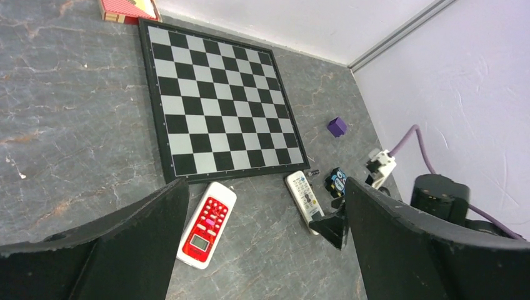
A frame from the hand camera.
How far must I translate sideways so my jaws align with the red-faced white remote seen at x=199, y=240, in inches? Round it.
4 in to the left

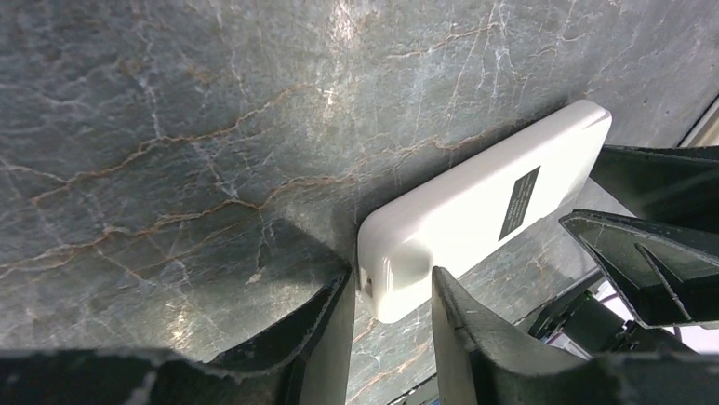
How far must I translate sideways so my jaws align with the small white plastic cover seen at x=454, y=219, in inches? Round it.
1 in to the right

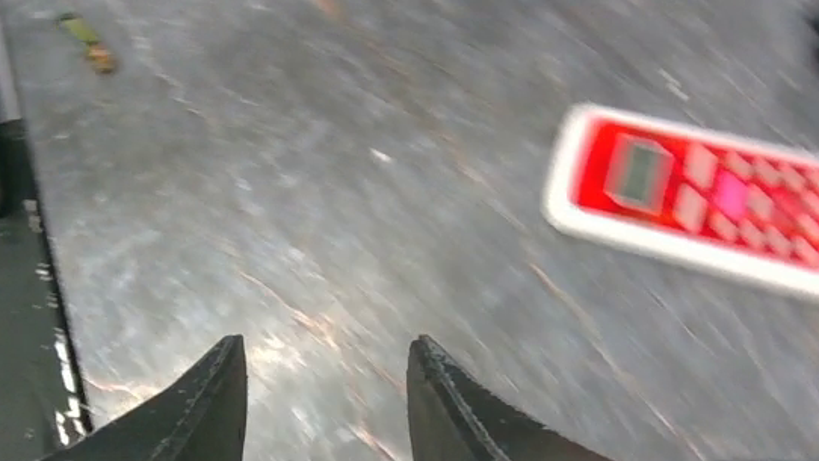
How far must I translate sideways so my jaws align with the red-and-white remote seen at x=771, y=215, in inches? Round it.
7 in to the right

